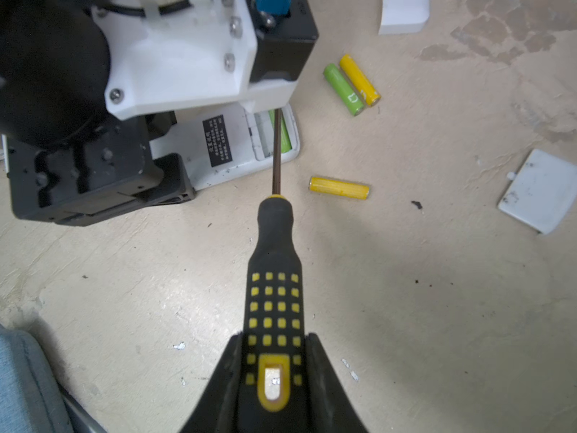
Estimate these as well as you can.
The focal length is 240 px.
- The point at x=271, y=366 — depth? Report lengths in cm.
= 7.1
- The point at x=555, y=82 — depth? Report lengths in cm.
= 19.0
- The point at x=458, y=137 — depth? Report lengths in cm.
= 19.0
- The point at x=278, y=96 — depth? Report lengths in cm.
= 13.2
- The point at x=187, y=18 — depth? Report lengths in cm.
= 9.6
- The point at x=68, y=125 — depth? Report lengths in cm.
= 9.1
